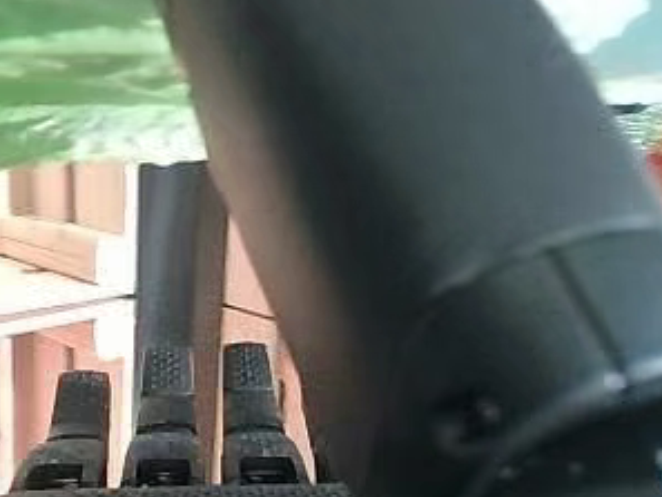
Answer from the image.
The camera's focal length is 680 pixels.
How far is the spot at (538, 50) from where the picture was taken?
1: 0.13 m
2: 0.26 m
3: 0.07 m
3
Quick one: depth of the spot at (248, 85)?
1: 0.03 m
2: 0.07 m
3: 0.05 m
2
How far away from the viewer does the spot at (576, 235) sit?
1: 0.23 m
2: 0.09 m
3: 0.06 m
4: 0.14 m
3
In this picture, how far from the camera is the spot at (351, 117)?
1: 0.06 m
2: 0.10 m
1
What depth would a depth sensor at the camera report for the spot at (322, 61)?
1: 0.07 m
2: 0.05 m
1
